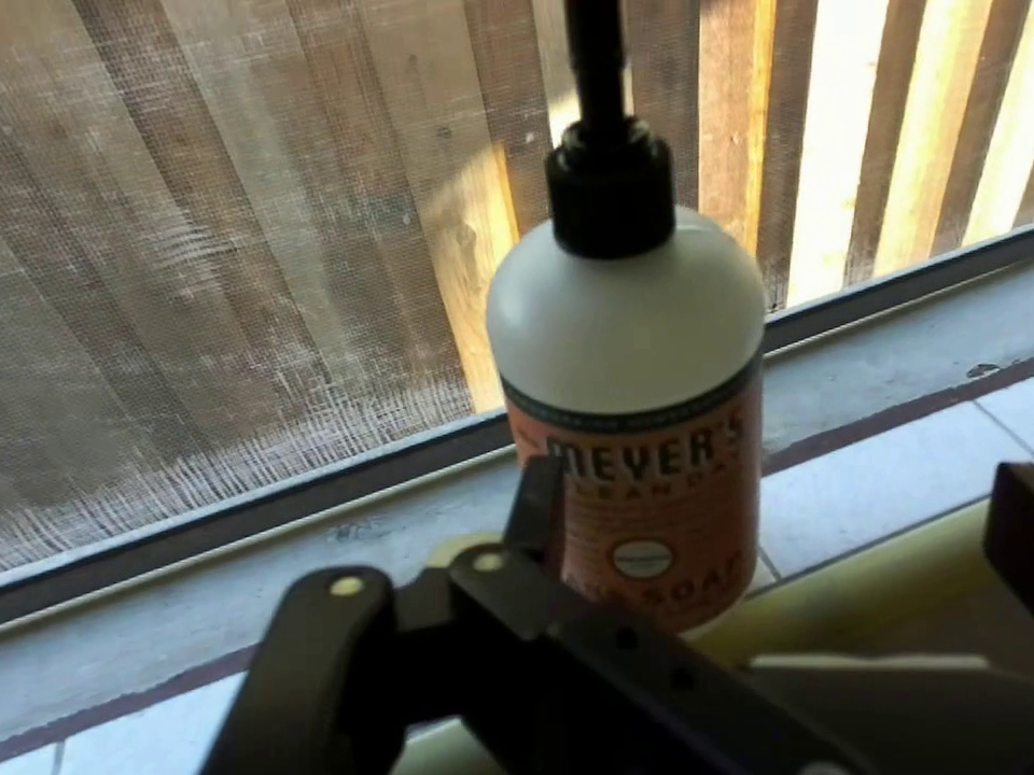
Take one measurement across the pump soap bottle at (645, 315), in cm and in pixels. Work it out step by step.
Actual span ≈ 6.3 cm
Edges: (487, 311), (762, 319)
Span in the image = √((762 − 487)² + (319 − 311)²) = 275 px
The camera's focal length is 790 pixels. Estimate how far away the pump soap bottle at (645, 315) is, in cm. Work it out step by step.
Depth = focal length × actual span / span in the image = 790 × 6.3 / 275 = 18.1 cm
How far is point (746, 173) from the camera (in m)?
0.352
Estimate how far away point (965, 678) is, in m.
0.092
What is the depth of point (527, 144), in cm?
29.6
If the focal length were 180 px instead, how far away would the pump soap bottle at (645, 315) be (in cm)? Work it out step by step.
Depth = focal length × actual span / span in the image = 180 × 6.3 / 275 = 4.1 cm
